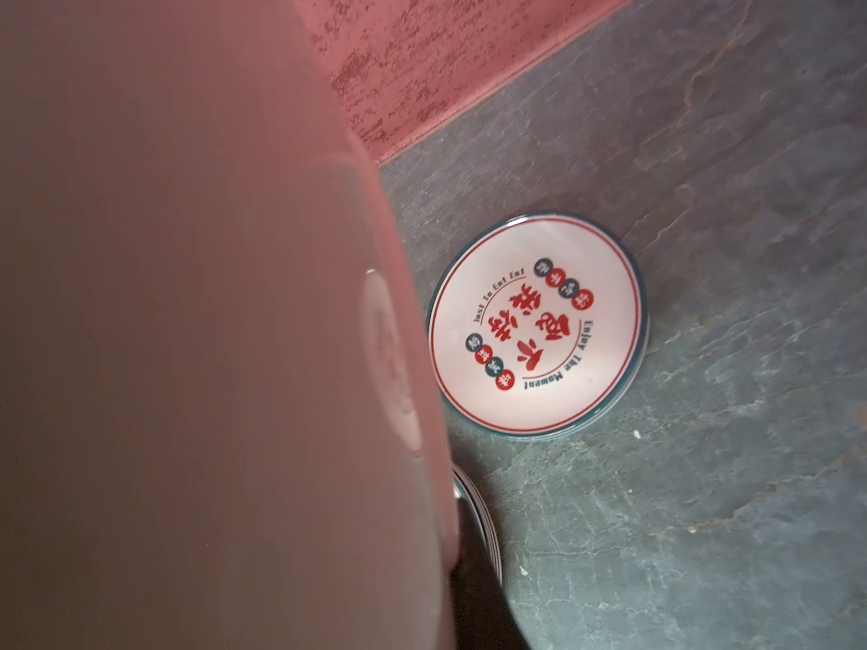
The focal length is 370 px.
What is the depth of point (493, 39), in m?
0.473
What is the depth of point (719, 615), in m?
0.233
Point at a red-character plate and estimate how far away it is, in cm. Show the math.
Position in the image: (541, 292)
Edge pixels: (523, 215), (552, 435)
Apparent span = sqrt((552 - 523)**2 + (435 - 215)**2) = 222 px
Actual span ~ 19.7 cm
Distance = focal length * actual span / apparent span = 370 * 19.7 / 222 = 32.8 cm
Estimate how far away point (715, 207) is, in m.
0.309
